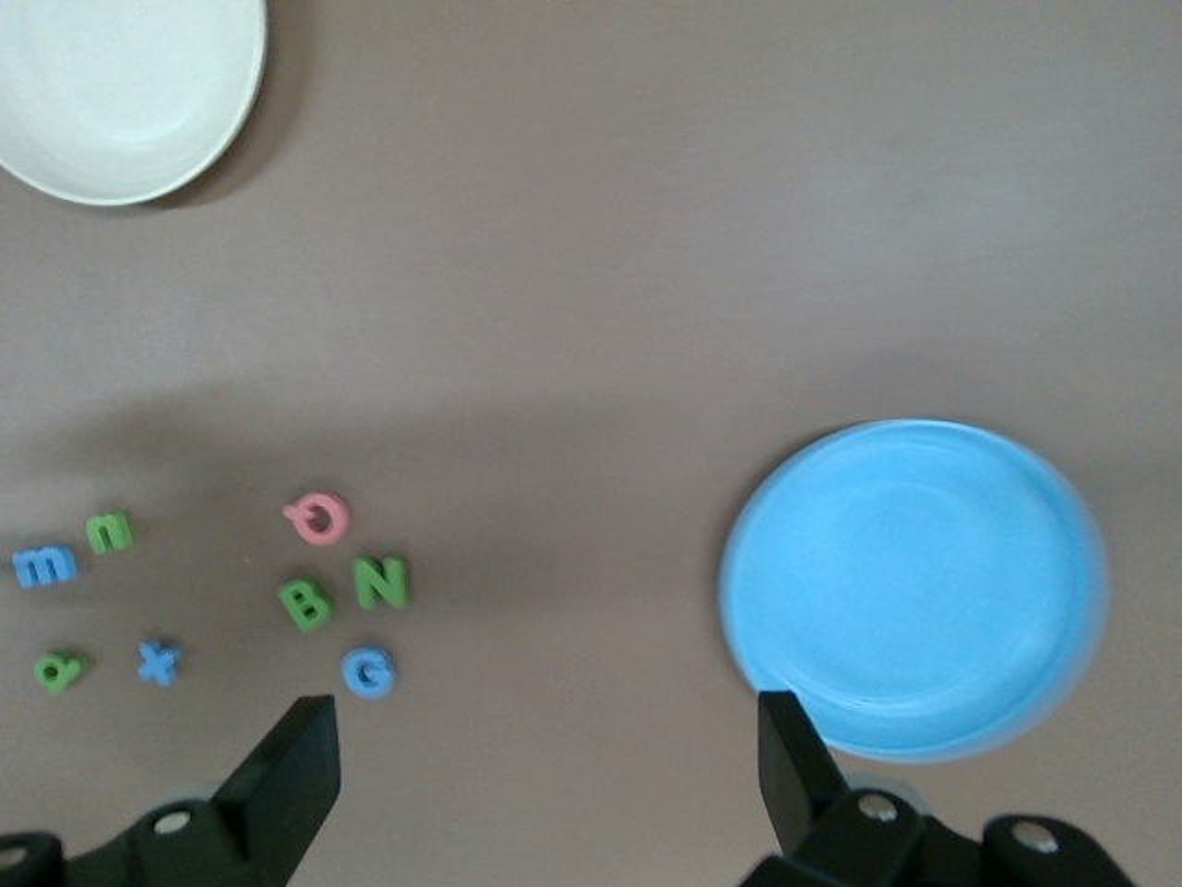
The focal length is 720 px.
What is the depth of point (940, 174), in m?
0.38
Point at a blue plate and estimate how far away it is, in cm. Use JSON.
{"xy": [916, 577], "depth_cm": 41.1}
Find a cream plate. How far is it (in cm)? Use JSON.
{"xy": [124, 93], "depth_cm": 40.8}
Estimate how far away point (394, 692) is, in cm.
46.4
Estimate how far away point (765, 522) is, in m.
0.40
